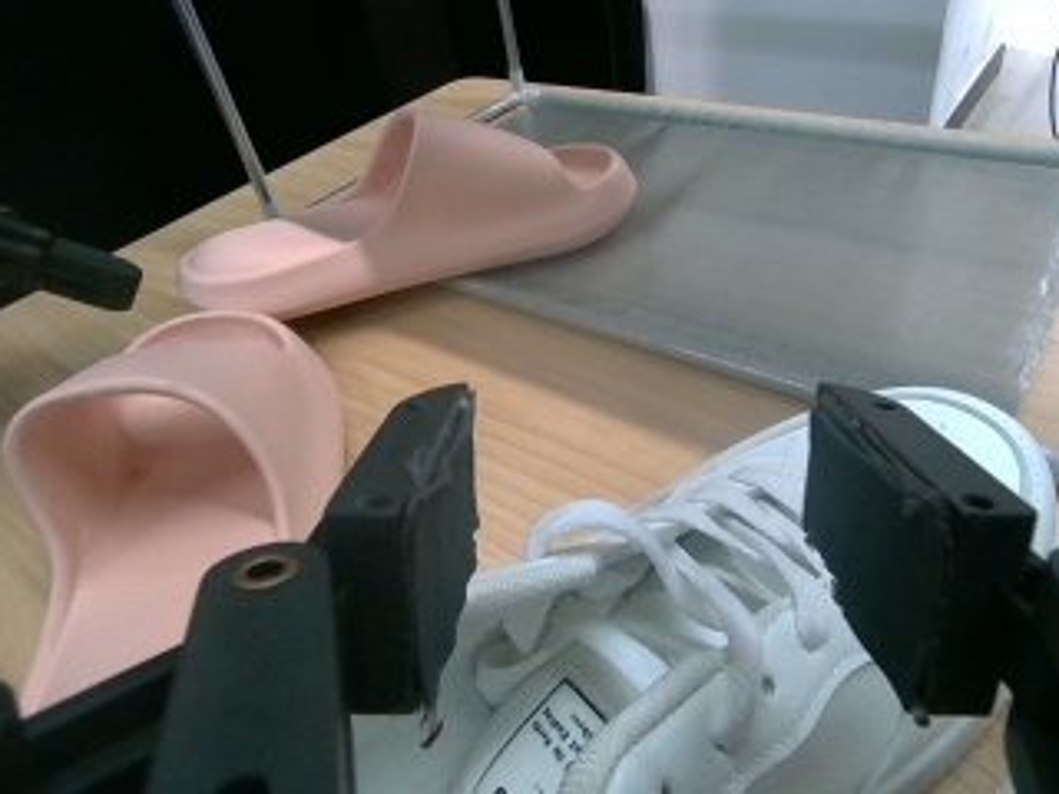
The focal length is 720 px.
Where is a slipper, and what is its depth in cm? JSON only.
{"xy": [468, 203], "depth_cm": 38.3}
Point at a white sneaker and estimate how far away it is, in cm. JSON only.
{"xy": [676, 706], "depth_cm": 11.4}
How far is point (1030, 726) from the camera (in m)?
0.067
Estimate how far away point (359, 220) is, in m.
0.395
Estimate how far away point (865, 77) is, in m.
1.632
